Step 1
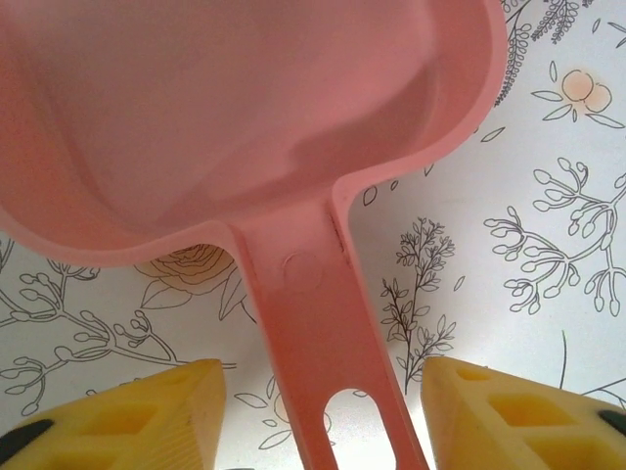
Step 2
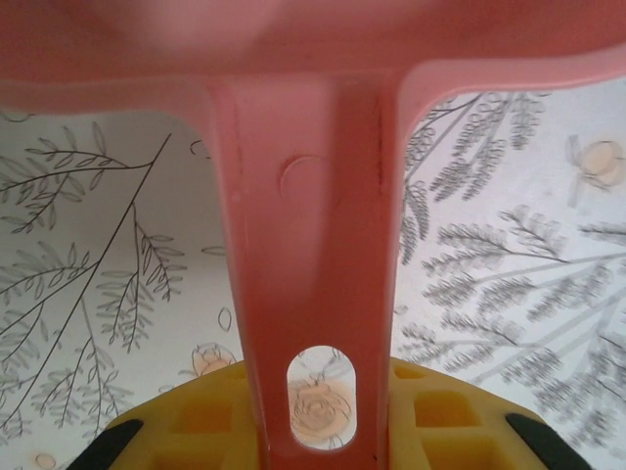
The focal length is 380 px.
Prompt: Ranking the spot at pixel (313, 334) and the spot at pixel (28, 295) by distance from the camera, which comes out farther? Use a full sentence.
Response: When the spot at pixel (313, 334) and the spot at pixel (28, 295) are compared by camera distance, the farther is the spot at pixel (28, 295).

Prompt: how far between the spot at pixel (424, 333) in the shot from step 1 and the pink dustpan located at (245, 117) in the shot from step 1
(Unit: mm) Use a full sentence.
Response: The spot at pixel (424, 333) in the shot from step 1 and the pink dustpan located at (245, 117) in the shot from step 1 sit about 89 mm from each other.

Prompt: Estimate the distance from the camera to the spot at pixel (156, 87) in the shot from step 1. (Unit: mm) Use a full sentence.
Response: The spot at pixel (156, 87) in the shot from step 1 is at a depth of 118 mm.

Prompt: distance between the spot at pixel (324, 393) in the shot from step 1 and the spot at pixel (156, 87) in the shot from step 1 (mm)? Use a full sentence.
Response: A string stretched from the spot at pixel (324, 393) in the shot from step 1 to the spot at pixel (156, 87) in the shot from step 1 would measure 102 mm.

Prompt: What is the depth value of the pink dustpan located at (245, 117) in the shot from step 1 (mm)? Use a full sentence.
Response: The pink dustpan located at (245, 117) in the shot from step 1 appears at a camera distance of 119 mm.

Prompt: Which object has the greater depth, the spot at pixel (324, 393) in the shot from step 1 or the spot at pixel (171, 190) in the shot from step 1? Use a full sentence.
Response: Of the spot at pixel (324, 393) in the shot from step 1 and the spot at pixel (171, 190) in the shot from step 1, the more remote from the camera is the spot at pixel (171, 190) in the shot from step 1.

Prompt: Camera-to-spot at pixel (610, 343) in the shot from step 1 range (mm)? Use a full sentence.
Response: From the lens, the spot at pixel (610, 343) in the shot from step 1 is about 123 mm away.

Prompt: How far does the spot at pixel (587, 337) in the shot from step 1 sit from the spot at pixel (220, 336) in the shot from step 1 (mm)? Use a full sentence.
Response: The real-world distance between the spot at pixel (220, 336) in the shot from step 1 and the spot at pixel (587, 337) in the shot from step 1 is approximately 119 mm.

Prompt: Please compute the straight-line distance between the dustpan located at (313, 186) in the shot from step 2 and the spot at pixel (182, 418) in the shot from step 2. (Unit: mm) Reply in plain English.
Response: Straight-line distance, the dustpan located at (313, 186) in the shot from step 2 to the spot at pixel (182, 418) in the shot from step 2: 48 mm.

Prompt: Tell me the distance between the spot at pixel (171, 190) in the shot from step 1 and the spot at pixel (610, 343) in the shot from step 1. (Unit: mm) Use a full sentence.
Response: distance from the spot at pixel (171, 190) in the shot from step 1 to the spot at pixel (610, 343) in the shot from step 1 is roughly 150 mm

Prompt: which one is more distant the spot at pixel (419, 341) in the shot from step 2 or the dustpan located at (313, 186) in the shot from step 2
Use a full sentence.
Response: Measured from the camera, the farther of the spot at pixel (419, 341) in the shot from step 2 and the dustpan located at (313, 186) in the shot from step 2 is the spot at pixel (419, 341) in the shot from step 2.

